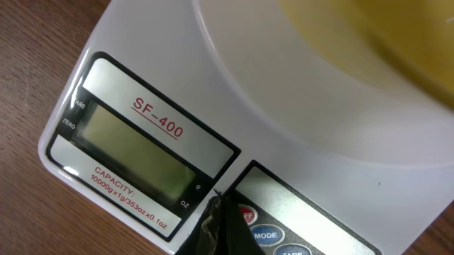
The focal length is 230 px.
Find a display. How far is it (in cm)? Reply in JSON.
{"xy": [152, 169], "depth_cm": 9.8}
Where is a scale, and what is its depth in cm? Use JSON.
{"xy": [185, 121], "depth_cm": 9.1}
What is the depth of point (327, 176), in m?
0.09
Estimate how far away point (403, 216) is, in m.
0.09
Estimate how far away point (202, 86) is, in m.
0.09
